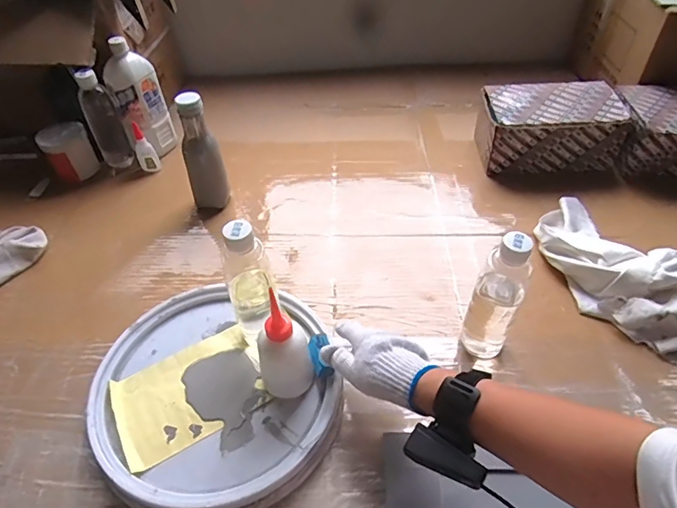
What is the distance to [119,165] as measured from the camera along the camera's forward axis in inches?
38.82

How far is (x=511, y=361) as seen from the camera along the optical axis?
62.5cm

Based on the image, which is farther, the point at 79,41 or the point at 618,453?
the point at 79,41

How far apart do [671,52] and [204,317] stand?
3.423ft

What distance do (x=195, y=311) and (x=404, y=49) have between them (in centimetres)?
120.6

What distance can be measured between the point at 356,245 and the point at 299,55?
1.206 metres

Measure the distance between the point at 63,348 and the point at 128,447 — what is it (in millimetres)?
214

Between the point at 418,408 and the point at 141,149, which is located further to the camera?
the point at 141,149

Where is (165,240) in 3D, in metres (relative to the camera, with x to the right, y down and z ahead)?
(-0.290, -0.023, 0.797)

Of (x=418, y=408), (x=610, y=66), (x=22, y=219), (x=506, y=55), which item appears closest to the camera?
(x=418, y=408)

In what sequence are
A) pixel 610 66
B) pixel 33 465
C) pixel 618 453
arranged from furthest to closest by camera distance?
pixel 610 66 > pixel 33 465 > pixel 618 453

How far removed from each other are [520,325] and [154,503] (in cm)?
49.2

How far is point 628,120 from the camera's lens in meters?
0.853

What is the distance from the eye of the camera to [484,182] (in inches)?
36.57

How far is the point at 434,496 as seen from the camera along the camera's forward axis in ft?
1.639

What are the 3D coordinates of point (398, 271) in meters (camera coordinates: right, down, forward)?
(0.094, 0.028, 0.747)

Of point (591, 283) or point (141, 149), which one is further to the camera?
point (141, 149)

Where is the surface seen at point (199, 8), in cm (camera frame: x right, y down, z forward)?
(-46.9, -83.2, 161.1)

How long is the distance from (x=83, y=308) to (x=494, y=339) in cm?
60.6

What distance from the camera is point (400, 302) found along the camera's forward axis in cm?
70.9

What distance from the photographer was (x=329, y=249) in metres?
0.774

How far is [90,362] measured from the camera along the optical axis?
643mm

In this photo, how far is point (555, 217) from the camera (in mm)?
807
